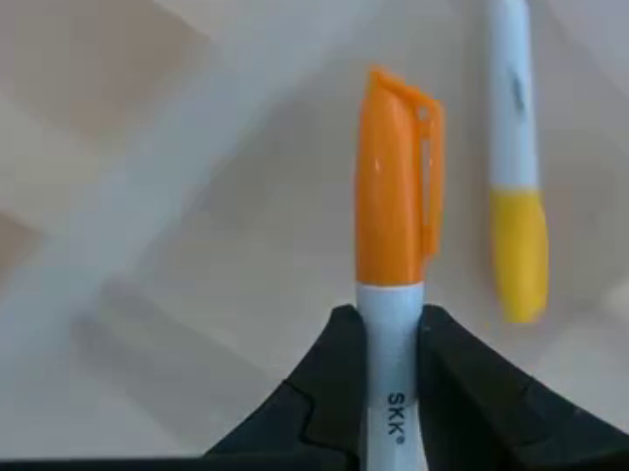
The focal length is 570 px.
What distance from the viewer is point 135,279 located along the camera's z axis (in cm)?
16.9

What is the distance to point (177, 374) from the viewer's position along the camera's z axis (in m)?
0.175

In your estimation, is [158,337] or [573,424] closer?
[573,424]

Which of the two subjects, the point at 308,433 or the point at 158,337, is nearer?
the point at 308,433

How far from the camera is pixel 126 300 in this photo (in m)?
0.170

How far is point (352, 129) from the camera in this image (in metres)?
0.155

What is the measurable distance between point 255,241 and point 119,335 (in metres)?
0.051

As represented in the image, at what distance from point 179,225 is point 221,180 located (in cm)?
1.8

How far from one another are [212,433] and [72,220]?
0.253ft

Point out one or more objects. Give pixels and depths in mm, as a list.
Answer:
- yellow-capped marker [516, 159]: 147 mm
- orange-capped marker [392, 264]: 92 mm

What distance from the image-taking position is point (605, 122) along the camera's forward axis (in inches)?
5.95

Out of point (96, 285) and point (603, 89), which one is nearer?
point (603, 89)

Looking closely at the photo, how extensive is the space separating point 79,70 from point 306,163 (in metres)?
0.065

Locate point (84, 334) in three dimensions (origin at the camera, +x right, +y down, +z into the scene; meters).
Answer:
(-0.069, 0.030, 0.173)

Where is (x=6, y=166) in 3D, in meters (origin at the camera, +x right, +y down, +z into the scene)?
(-0.086, -0.019, 0.163)

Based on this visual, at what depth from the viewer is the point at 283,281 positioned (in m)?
0.167

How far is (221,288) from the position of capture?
0.551 feet

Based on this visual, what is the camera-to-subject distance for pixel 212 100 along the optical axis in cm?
15.6
